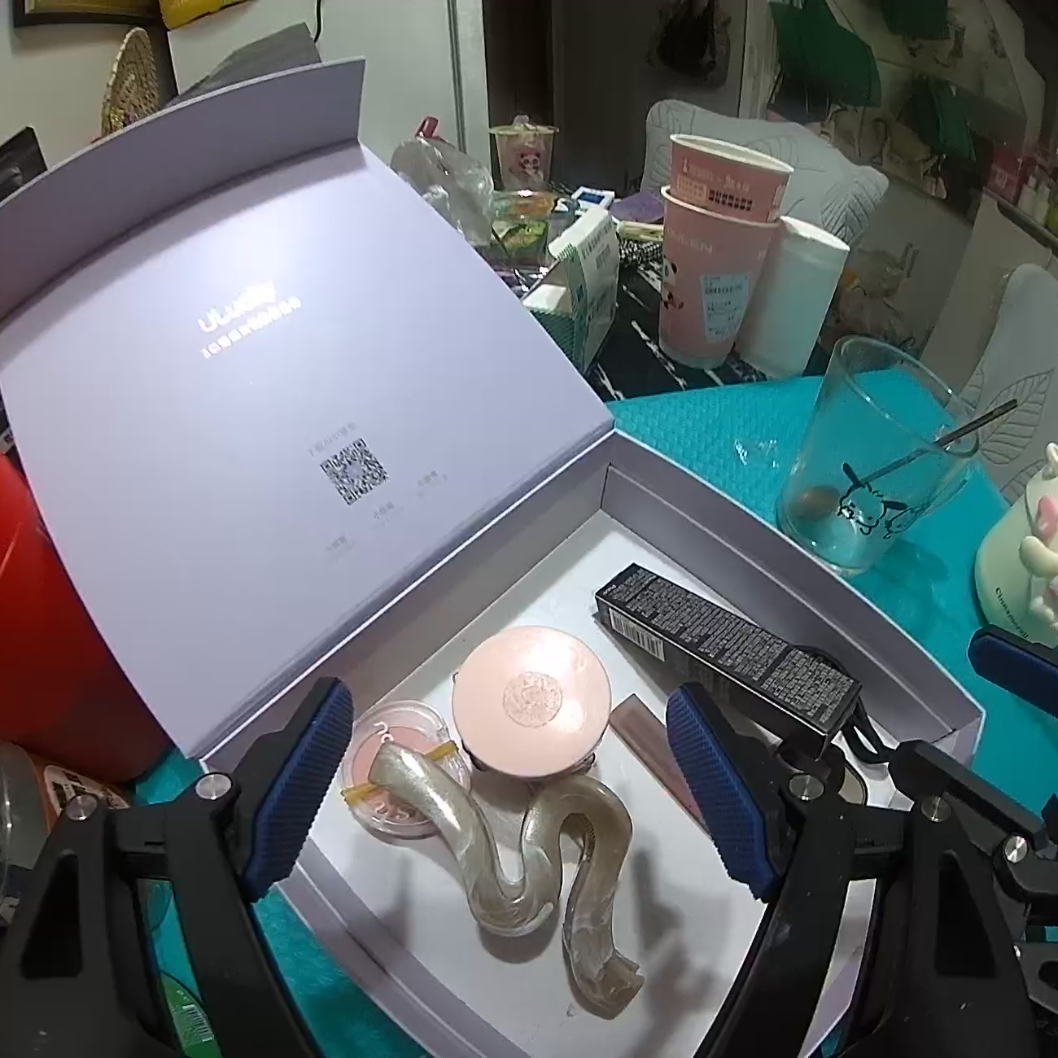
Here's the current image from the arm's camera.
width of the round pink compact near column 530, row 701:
0.050 m.
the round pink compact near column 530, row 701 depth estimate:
0.149 m.
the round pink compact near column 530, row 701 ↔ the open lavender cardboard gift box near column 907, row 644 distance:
0.159 m.
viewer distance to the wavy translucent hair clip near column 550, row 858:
0.137 m.
